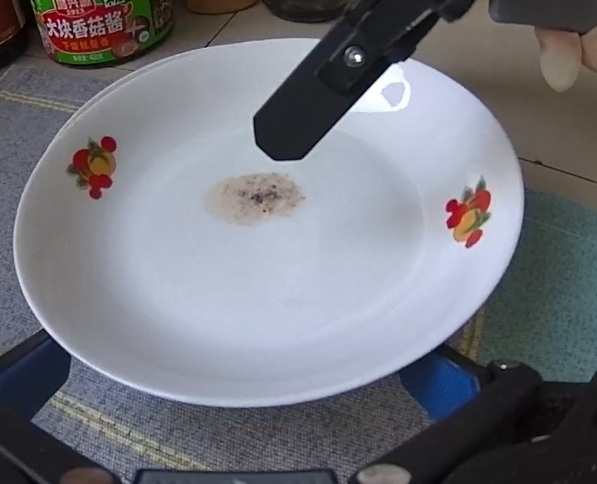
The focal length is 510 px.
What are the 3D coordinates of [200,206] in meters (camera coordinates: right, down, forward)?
(-0.037, -0.013, 0.188)

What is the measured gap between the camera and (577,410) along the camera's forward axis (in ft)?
0.258

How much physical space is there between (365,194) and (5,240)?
0.165 meters

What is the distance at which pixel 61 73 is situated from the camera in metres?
0.299

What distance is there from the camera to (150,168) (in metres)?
0.197

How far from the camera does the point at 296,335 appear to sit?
0.496ft

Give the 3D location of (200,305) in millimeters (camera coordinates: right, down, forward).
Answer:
(-31, 20, 157)

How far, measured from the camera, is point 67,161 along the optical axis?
0.175 metres

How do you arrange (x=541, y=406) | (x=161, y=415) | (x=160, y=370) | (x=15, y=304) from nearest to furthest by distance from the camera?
(x=541, y=406), (x=160, y=370), (x=161, y=415), (x=15, y=304)

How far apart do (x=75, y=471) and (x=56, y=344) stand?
6.8 centimetres

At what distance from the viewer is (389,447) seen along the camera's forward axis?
166mm

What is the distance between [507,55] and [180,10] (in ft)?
0.807

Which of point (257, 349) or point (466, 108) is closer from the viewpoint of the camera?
point (257, 349)

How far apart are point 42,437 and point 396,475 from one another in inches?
2.09

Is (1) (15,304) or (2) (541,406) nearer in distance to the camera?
(2) (541,406)

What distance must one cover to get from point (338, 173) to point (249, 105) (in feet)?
0.176

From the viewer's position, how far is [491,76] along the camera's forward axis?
12.15 inches

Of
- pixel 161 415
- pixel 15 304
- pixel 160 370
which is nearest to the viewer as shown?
pixel 160 370

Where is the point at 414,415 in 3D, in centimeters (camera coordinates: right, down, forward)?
(4.3, 6.3, 17.3)

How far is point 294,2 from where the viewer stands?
1.076 ft

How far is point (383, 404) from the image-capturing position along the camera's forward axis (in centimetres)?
17.5

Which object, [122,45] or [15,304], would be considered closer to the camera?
[15,304]

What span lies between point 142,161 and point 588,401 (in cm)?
17.8
